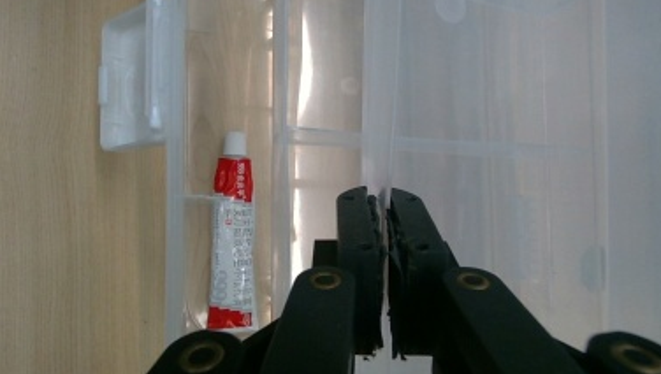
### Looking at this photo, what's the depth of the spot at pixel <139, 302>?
24.5 cm.

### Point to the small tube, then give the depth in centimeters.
<232, 243>, 25.2 cm

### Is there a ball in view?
Nope.

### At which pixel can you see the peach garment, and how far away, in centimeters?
No peach garment in this image.

